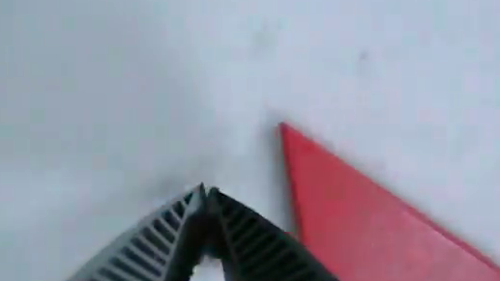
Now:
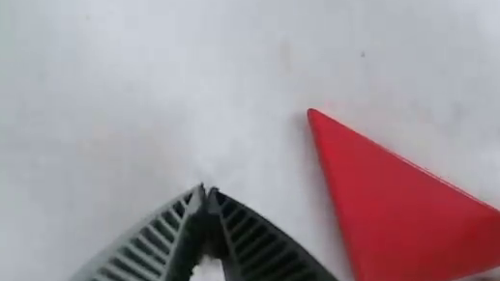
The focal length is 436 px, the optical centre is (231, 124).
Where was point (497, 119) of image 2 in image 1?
out of view
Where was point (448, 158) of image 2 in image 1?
[438, 189]
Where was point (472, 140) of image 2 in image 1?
[471, 171]
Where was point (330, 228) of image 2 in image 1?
hidden
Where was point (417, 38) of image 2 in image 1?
[435, 39]
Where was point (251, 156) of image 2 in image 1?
[207, 169]
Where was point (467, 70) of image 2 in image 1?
[486, 87]
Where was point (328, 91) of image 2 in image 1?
[311, 98]
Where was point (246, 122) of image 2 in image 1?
[204, 127]
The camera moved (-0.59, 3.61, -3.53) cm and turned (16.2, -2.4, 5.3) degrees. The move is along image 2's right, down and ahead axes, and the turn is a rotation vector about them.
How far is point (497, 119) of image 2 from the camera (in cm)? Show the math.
Same point in image 1: out of view, so can't triangulate
Estimated depth: about 15.3 cm
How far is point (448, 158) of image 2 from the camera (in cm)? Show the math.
Same point in image 1: (438, 189)
Lens distortion: small
With the camera's turn undone = (438, 189) rotated by (-16.2, 2.4, -5.3) degrees = (491, 304)
Parallax in y = 304 - 158 = 146 px
Pixels from centre = 304 - 124 = 180 px
Depth = (focal length * move down - pixels from centre * move ahead) / parallax = (436 * 3.61 - 180 * (-3.53)) / 146 = (1573.96 - (-635.4)) / 146 = 2209.36 / 146 = 15.1 cm
